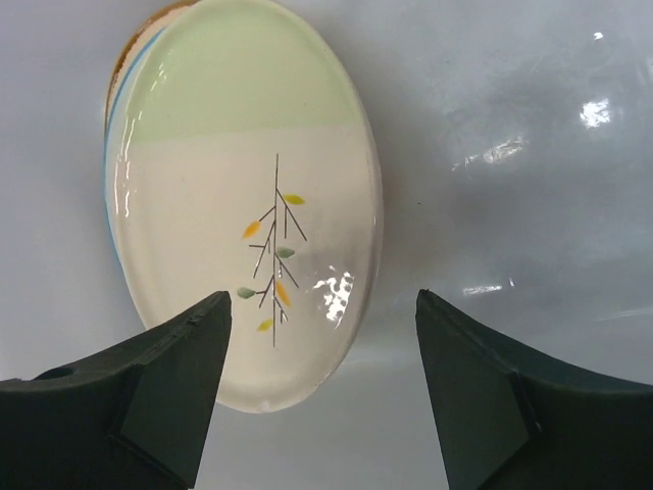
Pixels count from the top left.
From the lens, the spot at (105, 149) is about 277 mm away.
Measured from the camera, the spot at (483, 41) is 182 mm away.
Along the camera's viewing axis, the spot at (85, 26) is 235 mm out.
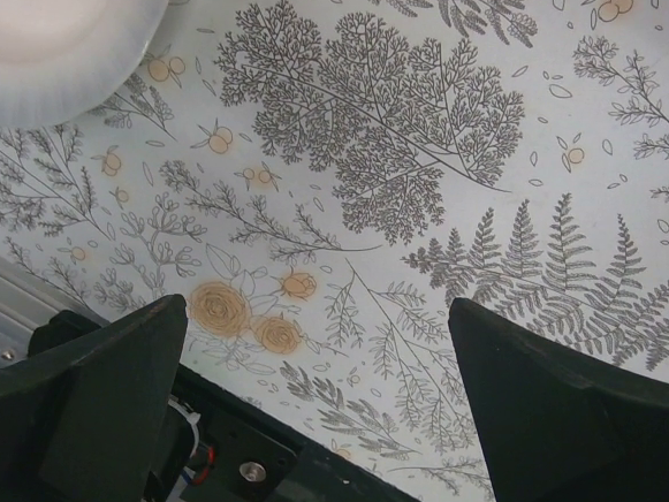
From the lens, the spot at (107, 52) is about 198 mm away.
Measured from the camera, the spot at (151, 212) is 265 mm away.
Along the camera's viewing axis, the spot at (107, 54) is 198 mm out.
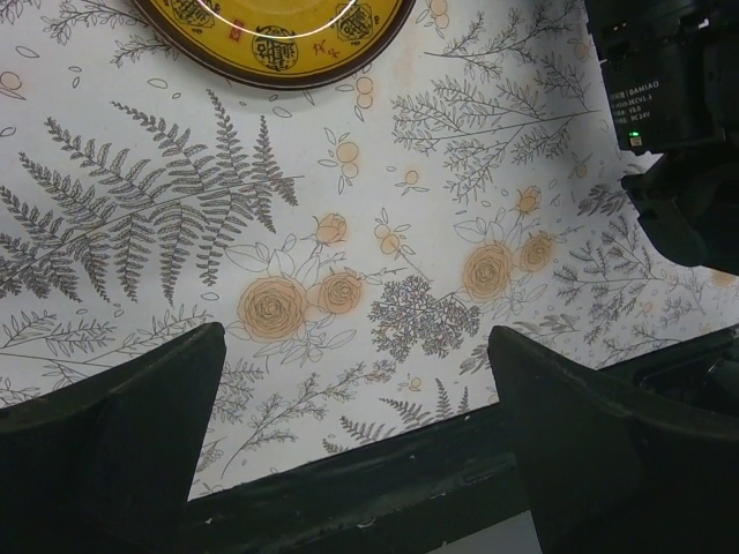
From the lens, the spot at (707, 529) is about 61 mm away.
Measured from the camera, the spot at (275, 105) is 233 mm away.
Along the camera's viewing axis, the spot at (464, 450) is 351 mm out.
